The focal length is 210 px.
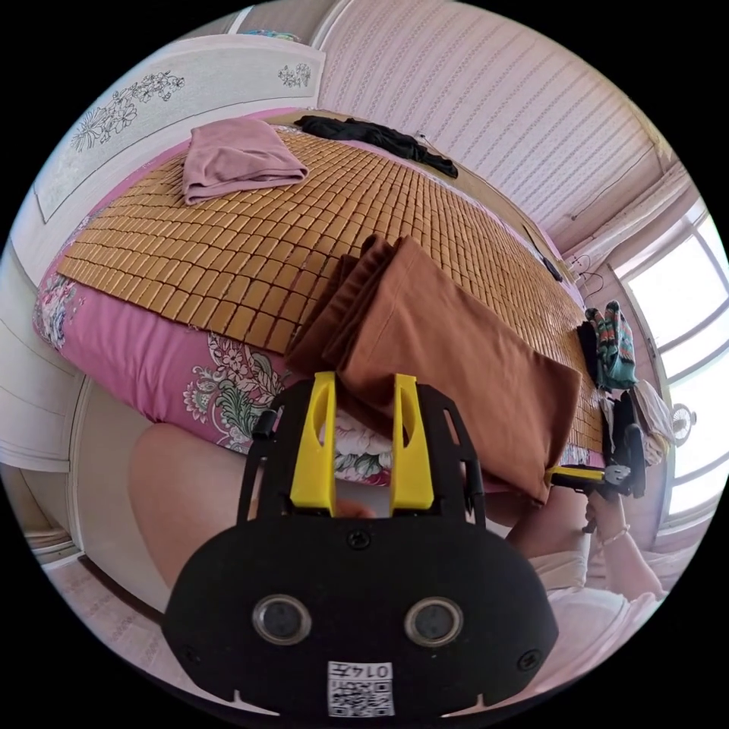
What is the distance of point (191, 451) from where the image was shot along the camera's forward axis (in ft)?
0.650

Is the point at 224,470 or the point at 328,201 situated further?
the point at 328,201

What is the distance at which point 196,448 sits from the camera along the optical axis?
0.202 m

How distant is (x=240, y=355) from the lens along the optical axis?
227 millimetres

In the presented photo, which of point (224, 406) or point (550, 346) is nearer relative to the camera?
point (224, 406)

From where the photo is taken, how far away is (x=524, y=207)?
138.9 centimetres

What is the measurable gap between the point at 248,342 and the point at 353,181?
53.3 cm

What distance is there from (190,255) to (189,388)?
21.2 centimetres

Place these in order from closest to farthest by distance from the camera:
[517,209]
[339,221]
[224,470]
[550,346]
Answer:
[224,470], [339,221], [550,346], [517,209]

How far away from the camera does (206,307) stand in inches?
8.78

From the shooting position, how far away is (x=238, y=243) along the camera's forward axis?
10.57 inches

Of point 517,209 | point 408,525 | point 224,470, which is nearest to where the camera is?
point 408,525

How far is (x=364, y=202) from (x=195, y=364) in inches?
19.03

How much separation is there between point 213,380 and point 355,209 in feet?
1.437

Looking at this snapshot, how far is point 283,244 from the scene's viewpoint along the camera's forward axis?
11.48 inches

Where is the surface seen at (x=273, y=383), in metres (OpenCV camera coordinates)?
(-0.108, 0.015, 0.234)

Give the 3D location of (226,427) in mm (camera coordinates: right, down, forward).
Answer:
(-165, 66, 215)

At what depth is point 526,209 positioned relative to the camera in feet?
4.589

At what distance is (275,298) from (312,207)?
248mm

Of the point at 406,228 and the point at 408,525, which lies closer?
the point at 408,525

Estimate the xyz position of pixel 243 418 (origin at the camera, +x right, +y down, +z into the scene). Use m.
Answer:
(-0.142, 0.054, 0.219)

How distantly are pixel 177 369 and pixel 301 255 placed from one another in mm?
240

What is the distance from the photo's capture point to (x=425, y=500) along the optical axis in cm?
6.0
